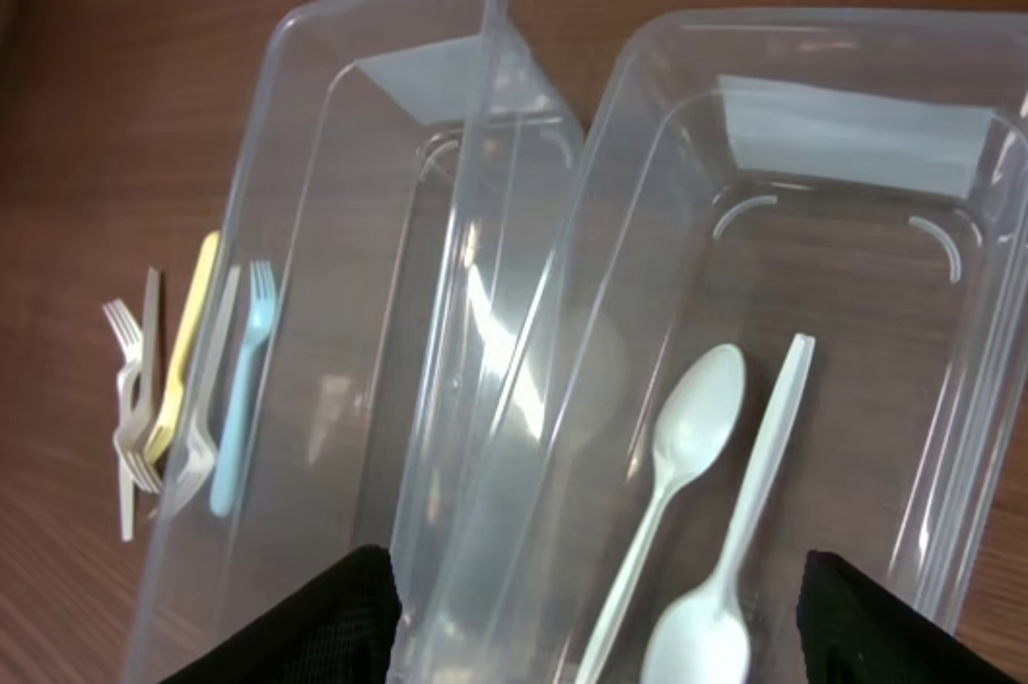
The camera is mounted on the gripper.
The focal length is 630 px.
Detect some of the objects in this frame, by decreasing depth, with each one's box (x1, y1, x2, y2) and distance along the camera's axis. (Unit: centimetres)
- white plastic fork: [103, 299, 142, 542]; 47.0 cm
- white plastic fork: [119, 268, 161, 494]; 42.7 cm
- blue plastic fork: [210, 260, 278, 517]; 40.6 cm
- white plastic fork: [167, 266, 241, 515]; 40.5 cm

